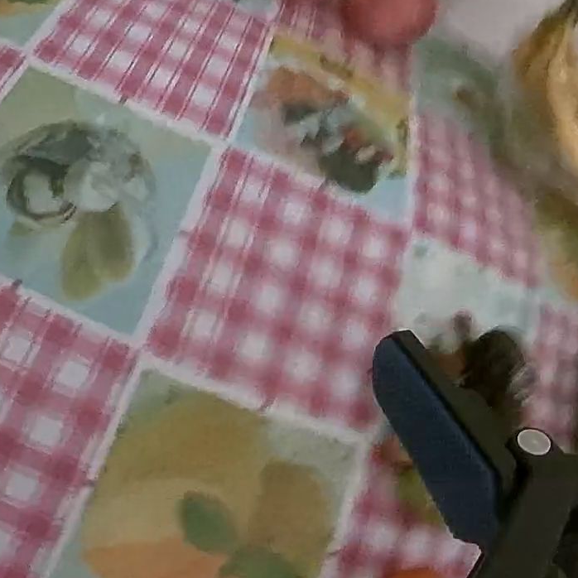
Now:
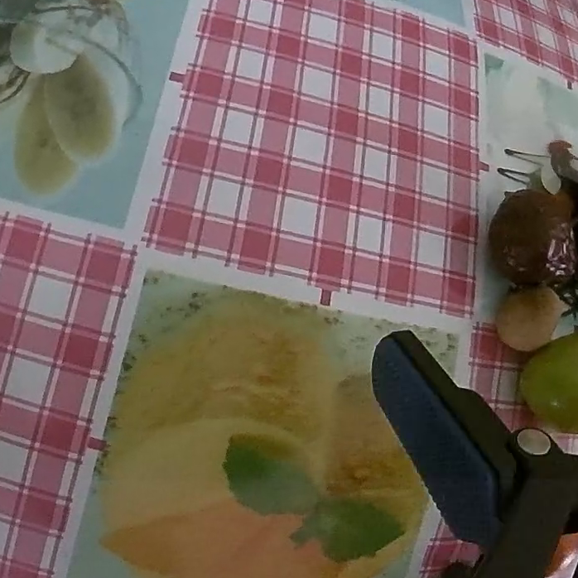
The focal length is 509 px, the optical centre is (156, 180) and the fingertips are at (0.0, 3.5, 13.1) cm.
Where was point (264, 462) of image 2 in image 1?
[206, 514]
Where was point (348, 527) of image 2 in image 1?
[260, 571]
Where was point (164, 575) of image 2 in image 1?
out of view
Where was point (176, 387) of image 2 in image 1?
[151, 451]
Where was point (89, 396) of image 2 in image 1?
[90, 448]
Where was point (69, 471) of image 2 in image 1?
[67, 500]
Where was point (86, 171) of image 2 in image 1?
[110, 290]
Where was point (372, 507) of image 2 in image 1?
[279, 559]
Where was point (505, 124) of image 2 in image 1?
[420, 297]
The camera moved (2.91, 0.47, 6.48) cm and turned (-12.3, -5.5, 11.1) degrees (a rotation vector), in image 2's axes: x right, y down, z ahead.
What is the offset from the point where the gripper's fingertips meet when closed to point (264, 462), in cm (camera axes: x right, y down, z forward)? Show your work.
Same point in image 1: (206, 514)
Lens distortion: too large to triangulate
Estimated depth ≈ 13.5 cm
Right of the camera ≈ 3.3 cm
Down from the camera ≈ 8.5 cm
From the fingertips = (right, down, depth) − fingertips = (3.3, 8.5, 13.5) − (0.0, 3.5, 13.1) = (3.3, 5.0, 0.4) cm
Between the fingers? no
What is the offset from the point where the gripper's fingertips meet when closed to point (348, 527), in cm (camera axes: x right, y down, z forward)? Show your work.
Same point in image 1: (260, 571)
Lens distortion: too large to triangulate
Estimated depth ≈ 12.7 cm
Right of the camera ≈ 6.1 cm
Down from the camera ≈ 11.1 cm
From the fingertips = (right, down, depth) − fingertips = (6.1, 11.1, 12.7) − (0.0, 3.5, 13.1) = (6.1, 7.6, -0.4) cm
Between the fingers? no
